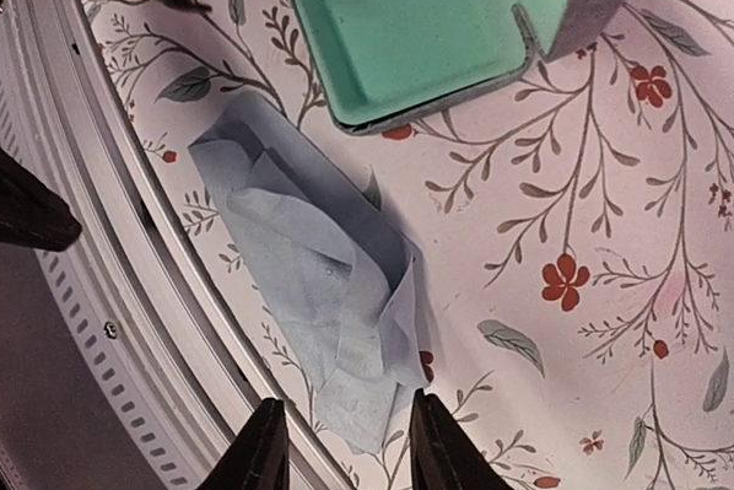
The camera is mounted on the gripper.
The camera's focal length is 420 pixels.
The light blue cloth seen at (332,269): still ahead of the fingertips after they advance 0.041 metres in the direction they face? Yes
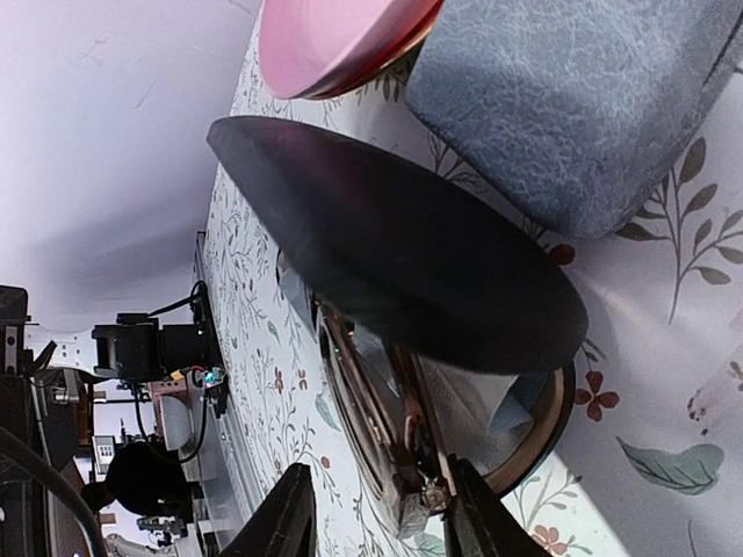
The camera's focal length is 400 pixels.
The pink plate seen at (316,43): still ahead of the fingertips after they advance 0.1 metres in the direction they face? Yes
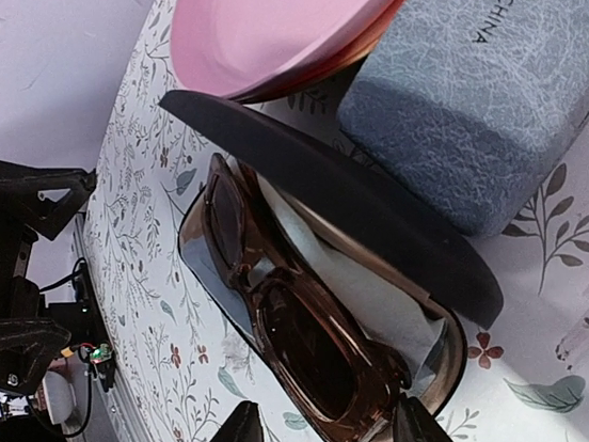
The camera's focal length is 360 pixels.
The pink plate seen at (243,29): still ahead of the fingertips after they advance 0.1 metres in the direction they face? Yes
